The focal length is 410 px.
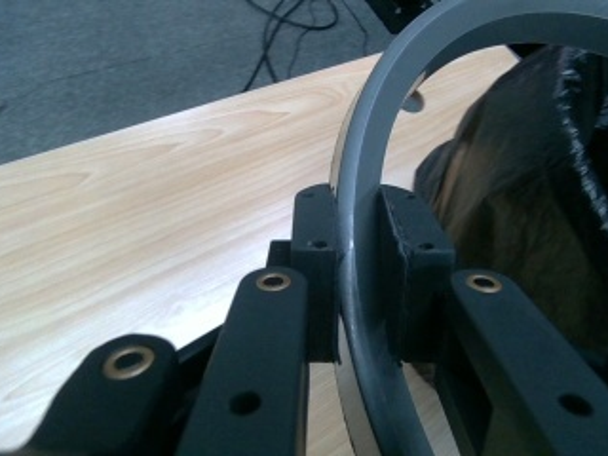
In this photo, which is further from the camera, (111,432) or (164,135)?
(164,135)

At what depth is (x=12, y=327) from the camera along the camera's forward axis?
345 mm

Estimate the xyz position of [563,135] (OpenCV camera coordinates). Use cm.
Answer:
(12.5, -4.4, 19.0)

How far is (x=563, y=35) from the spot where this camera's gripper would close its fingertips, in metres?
0.121

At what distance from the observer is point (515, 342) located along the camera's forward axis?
0.060m

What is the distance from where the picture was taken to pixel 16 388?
328 mm

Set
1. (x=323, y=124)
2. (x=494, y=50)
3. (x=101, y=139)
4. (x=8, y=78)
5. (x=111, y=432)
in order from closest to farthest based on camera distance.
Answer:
(x=111, y=432) → (x=101, y=139) → (x=323, y=124) → (x=494, y=50) → (x=8, y=78)

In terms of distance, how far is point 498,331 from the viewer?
0.062m

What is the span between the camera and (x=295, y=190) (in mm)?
457

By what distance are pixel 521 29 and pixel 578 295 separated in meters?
0.122

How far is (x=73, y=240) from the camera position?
1.262ft

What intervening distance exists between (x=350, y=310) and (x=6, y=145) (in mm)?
1256

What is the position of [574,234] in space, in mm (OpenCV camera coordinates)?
(126, 3, 184)

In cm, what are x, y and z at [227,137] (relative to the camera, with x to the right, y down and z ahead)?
(-8.5, -10.1, 46.7)

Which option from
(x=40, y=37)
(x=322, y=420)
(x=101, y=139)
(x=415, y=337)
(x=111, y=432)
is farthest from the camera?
(x=40, y=37)

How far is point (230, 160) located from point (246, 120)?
59mm

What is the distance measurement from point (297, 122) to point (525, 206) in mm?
340

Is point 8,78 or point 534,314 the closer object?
point 534,314

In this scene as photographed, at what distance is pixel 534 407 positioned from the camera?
49mm

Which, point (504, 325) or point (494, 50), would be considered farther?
point (494, 50)

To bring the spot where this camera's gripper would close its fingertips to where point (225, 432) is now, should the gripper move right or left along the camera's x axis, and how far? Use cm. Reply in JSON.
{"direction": "left", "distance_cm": 2.6}

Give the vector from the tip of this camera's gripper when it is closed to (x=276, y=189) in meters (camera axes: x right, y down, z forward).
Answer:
(-0.046, -0.044, 0.341)

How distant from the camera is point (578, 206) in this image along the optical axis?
0.181m

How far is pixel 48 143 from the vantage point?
1.097 m

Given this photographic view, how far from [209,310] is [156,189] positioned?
0.449 ft

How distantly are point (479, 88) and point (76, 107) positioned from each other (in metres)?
1.052

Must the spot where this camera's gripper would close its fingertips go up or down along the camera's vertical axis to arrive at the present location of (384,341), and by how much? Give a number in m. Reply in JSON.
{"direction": "down", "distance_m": 0.023}
